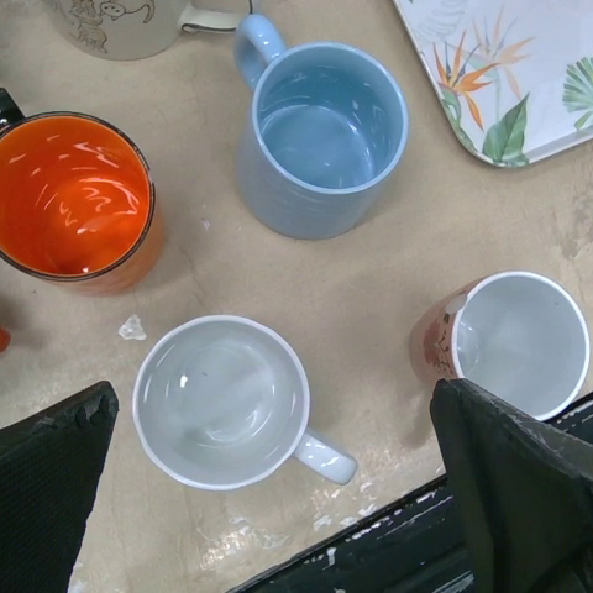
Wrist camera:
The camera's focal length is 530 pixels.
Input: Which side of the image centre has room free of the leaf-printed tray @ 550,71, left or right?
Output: Left
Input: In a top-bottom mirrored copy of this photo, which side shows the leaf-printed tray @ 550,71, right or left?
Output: Right
